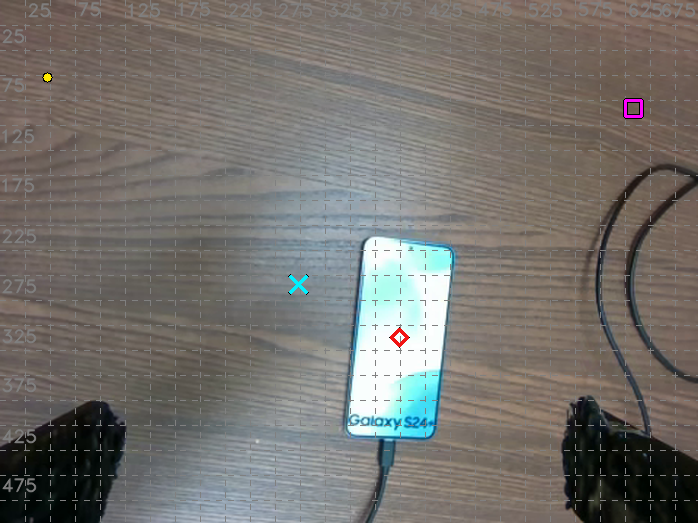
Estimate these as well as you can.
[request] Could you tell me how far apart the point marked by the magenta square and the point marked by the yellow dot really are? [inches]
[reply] 19.0 in
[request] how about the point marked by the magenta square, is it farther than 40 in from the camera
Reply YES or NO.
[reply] NO
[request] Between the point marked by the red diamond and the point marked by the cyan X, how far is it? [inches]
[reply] 3.6 in
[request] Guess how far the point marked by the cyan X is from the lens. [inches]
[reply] 14.5 in
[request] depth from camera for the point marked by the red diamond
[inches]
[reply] 14.8 in
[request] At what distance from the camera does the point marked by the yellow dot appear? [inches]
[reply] 13.1 in
